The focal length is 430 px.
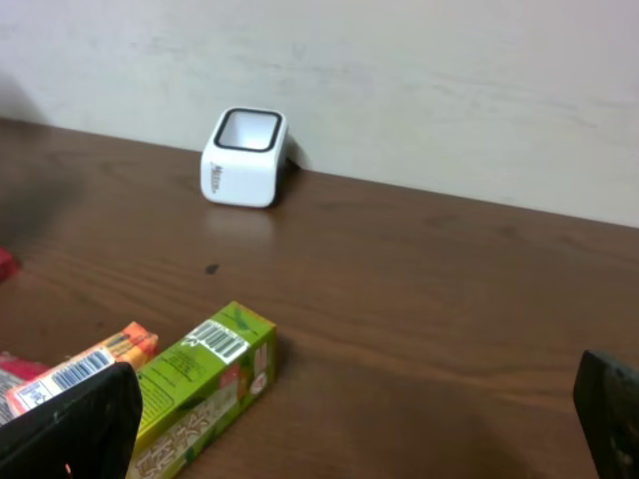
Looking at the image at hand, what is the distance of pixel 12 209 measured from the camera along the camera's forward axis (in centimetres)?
47.4

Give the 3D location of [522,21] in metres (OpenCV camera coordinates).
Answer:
(0.224, -0.240, 0.457)

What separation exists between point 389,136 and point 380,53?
10.3cm

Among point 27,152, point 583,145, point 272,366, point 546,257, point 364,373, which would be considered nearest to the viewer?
point 272,366

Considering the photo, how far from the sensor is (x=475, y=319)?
0.370m

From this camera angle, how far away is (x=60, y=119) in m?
0.684

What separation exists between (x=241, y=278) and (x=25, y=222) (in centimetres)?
23.8

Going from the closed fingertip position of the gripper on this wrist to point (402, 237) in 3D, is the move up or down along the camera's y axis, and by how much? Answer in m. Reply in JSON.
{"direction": "up", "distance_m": 0.037}

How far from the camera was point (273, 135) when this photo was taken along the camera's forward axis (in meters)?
0.511

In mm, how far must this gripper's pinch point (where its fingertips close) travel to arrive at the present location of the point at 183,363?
165

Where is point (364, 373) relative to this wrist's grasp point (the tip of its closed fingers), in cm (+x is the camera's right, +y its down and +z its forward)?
(2.7, 6.3, 21.8)

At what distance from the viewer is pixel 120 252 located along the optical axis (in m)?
0.421

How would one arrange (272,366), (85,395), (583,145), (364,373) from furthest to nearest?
(583,145), (364,373), (272,366), (85,395)

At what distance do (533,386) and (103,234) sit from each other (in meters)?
0.413

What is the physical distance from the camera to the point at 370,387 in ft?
0.990

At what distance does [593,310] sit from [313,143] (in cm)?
39.2

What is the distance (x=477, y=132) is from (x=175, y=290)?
1.307 feet

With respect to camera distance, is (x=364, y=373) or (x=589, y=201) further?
(x=589, y=201)

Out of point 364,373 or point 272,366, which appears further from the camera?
point 364,373

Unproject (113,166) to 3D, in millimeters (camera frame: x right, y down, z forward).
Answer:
(-270, -96, 587)

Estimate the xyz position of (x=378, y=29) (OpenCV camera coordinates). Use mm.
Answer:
(70, -246, 501)

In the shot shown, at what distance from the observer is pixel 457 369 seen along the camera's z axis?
320 mm

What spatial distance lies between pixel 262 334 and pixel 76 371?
0.321 ft

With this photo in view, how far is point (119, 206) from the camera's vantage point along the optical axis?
1.629ft

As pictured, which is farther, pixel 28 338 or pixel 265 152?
pixel 265 152

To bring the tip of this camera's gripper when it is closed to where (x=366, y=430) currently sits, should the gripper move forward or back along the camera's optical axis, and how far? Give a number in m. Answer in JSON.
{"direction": "forward", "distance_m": 0.178}

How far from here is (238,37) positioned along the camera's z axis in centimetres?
55.1
